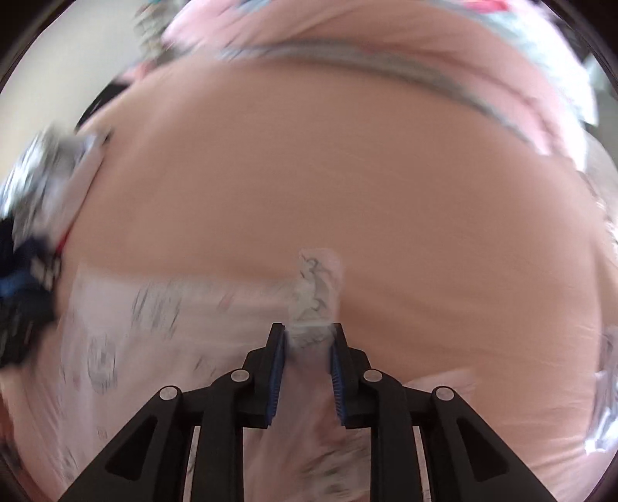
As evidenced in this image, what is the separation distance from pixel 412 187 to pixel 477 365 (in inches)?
5.17

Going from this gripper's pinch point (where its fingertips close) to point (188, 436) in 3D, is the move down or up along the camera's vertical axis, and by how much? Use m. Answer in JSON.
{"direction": "down", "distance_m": 0.020}

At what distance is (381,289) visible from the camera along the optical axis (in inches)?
4.99

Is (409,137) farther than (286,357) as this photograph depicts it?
Yes

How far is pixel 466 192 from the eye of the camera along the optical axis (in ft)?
0.520

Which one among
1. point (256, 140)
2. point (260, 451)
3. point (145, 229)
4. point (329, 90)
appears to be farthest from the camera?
point (329, 90)

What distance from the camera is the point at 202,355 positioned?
0.114 meters

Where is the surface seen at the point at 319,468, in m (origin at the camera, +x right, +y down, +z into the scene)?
(0.006, 0.098, 0.085)

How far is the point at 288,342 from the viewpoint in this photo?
109mm

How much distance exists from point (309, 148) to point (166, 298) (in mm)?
161

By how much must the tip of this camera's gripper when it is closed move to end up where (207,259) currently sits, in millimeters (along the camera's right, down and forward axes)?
(-64, -42, 12)

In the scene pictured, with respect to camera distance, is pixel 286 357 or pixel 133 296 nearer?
pixel 286 357

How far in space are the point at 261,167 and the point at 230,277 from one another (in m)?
0.097

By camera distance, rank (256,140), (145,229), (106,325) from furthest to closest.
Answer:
(256,140) > (145,229) > (106,325)

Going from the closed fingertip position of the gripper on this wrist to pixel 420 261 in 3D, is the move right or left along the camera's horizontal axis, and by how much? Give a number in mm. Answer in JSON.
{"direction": "right", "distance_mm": 68}

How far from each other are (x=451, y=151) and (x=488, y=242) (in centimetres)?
11.0

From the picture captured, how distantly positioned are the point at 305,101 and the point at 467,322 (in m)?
0.275

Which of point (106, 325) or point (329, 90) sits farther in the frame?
point (329, 90)

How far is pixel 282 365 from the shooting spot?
0.333 feet

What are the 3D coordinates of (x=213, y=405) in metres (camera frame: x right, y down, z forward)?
(-0.029, 0.042, 0.061)

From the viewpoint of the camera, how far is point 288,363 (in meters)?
0.108

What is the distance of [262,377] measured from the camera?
7.8 cm

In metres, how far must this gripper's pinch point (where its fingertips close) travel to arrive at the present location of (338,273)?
0.037

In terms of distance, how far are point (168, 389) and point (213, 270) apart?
0.274 feet

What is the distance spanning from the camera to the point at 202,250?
14.5 cm

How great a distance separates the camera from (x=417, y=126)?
0.205 m

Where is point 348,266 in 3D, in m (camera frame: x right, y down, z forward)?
(0.024, -0.001, 0.134)
